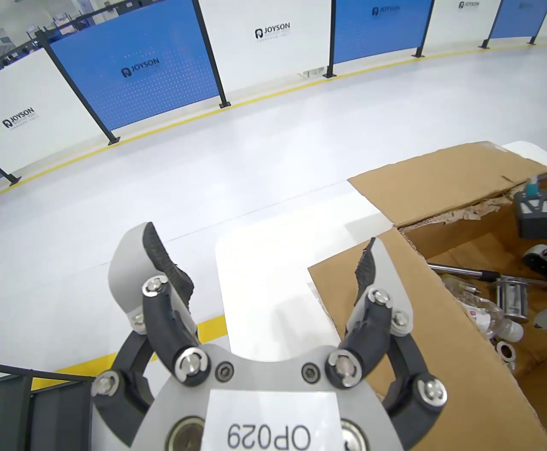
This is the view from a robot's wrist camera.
**Depth of point x=135, y=222 from the viewer, in centimeters?**
148 centimetres.

**From the camera, how far is point x=309, y=190, in centimeters?**
143 centimetres.

**Between point x=456, y=163 and point x=135, y=222, what's the distance, in centimeters?**
172 centimetres.

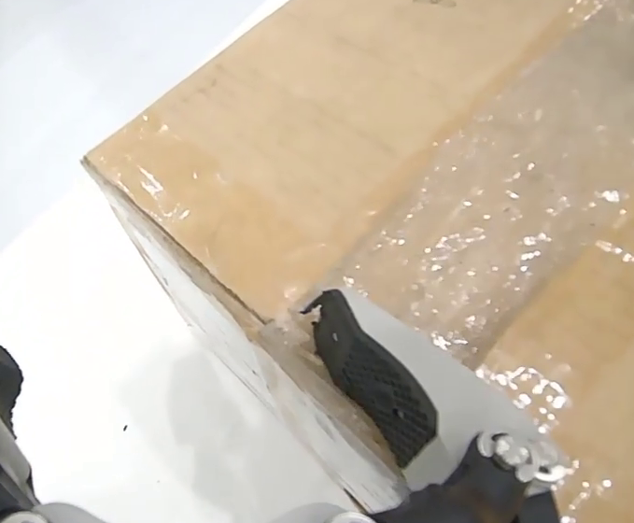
**Depth of point x=240, y=159 from the viewer, in centimeters?**
14 centimetres.

**From the camera, how far is point x=155, y=134, in centimeters?**
14 centimetres.

**Between point x=18, y=106 and point x=240, y=159, what's the distance, in centimeters?**
168 centimetres.

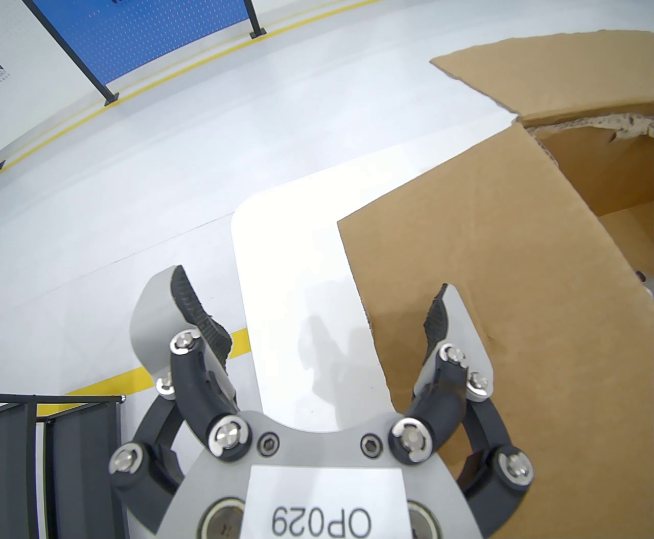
**Depth of point x=199, y=213 from the viewer, in centimeters?**
124 centimetres.

**From the camera, how far is point x=178, y=259, in centimeters?**
114 centimetres.

**Between point x=405, y=106 and point x=256, y=176, what's the distance, in centimeters?**
90 centimetres.

